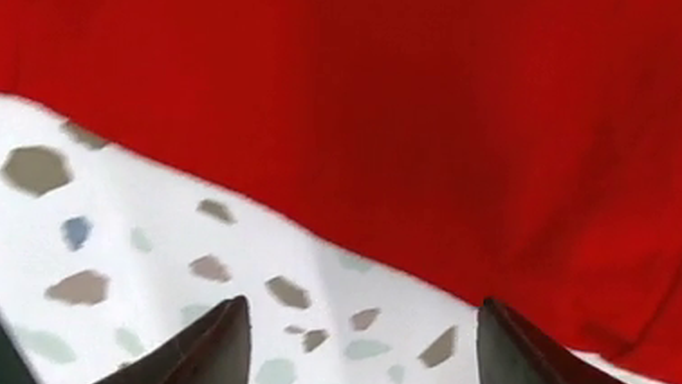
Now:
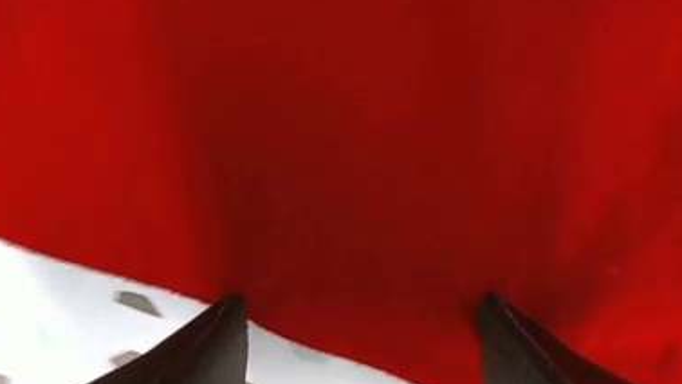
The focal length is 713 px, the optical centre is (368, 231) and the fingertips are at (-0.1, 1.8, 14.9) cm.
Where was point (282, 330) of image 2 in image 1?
[333, 237]
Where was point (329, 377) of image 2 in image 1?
[370, 284]
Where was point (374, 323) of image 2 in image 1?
[408, 231]
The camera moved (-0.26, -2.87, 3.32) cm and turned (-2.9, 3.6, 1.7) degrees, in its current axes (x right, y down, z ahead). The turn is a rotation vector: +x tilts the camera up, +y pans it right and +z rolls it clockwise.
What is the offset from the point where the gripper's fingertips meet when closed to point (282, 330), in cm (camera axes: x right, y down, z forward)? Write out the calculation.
In image 1: (333, 237)
Lens distortion: small
Corrected for the turn = (333, 237) rotated by (2.9, -3.6, -1.7) degrees = (288, 203)
Shift in y = 203 − 330 = -127 px
Pixels from centre = 203 − 231 = -28 px
Depth = (focal length × move down − pixels from centre × move ahead) ÷ shift = (713 × (-2.87) − (-28) × 3.32) ÷ (-127) = (-2046.31 − (-92.96)) ÷ (-127) = -1953.35 ÷ (-127) = 15.4 cm
Right of the camera = (x − centre x) × depth ÷ focal length = (282 − 368) × 15.4 ÷ 713 = -1.9 cm
Down from the camera = (y − centre y) × depth ÷ focal length = (330 − 231) × 15.4 ÷ 713 = 2.1 cm
From the fingertips = (right, down, depth) − fingertips = (-1.9, 2.1, 15.4) − (-0.1, 1.8, 14.9) = (-1.8, 0.3, 0.5) cm
Is that point where the fingertips would close? yes
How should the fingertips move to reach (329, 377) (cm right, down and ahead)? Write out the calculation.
In image 1: (370, 284)
Lens distortion: small
Corrected for the turn = (370, 284) rotated by (2.9, -3.6, -1.7) degrees = (326, 248)
Shift in y = 248 − 377 = -129 px
Pixels from centre = 248 − 231 = 17 px
Depth = (focal length × move down − pixels from centre × move ahead) ÷ shift = (713 × (-2.87) − 17 × 3.32) ÷ (-129) = (-2046.31 − 56.44) ÷ (-129) = -2102.75 ÷ (-129) = 16.3 cm
Right of the camera = (x − centre x) × depth ÷ focal length = (329 − 368) × 16.3 ÷ 713 = -0.9 cm
Down from the camera = (y − centre y) × depth ÷ focal length = (377 − 231) × 16.3 ÷ 713 = 3.3 cm
From the fingertips = (right, down, depth) − fingertips = (-0.9, 3.3, 16.3) − (-0.1, 1.8, 14.9) = (-0.8, 1.5, 1.4) cm
Is that point where the fingertips would close? no
